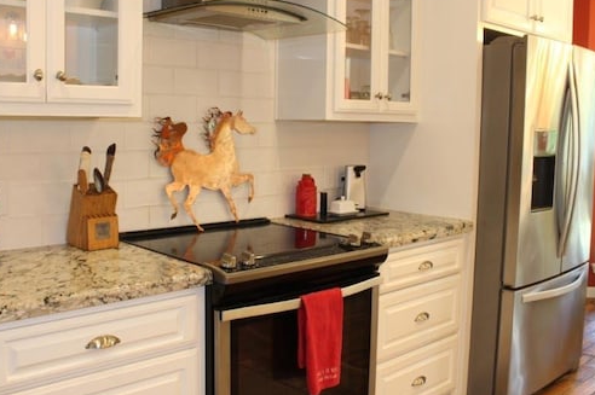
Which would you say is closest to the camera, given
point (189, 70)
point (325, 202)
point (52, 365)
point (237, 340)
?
point (52, 365)

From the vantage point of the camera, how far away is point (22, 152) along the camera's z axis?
2338 millimetres

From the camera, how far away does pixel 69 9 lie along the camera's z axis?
82.3 inches

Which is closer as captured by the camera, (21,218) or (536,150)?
(21,218)

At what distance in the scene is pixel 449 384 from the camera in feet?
10.7

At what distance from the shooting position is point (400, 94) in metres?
3.28

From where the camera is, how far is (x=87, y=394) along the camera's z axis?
189 centimetres

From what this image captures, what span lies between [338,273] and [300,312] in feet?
0.76

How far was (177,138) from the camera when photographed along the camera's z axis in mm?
2712

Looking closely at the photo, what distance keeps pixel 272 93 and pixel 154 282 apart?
1.39m

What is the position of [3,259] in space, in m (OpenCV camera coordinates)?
(-0.96, 0.20, 2.19)

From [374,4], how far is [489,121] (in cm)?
77

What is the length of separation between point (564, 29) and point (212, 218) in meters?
2.20

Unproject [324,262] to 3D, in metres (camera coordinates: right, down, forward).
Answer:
(0.09, 0.22, 2.33)

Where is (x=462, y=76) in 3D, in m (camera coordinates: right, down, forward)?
(0.78, -0.57, 3.18)

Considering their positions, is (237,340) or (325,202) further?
(325,202)

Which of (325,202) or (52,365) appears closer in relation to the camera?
(52,365)

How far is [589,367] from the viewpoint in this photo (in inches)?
152

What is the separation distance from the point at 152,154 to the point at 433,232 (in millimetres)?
1254

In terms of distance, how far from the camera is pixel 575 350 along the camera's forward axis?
371cm

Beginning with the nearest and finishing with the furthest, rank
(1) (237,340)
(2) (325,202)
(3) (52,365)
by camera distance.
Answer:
(3) (52,365) → (1) (237,340) → (2) (325,202)

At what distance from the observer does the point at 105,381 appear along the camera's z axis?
1923 mm

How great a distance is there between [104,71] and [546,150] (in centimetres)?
210
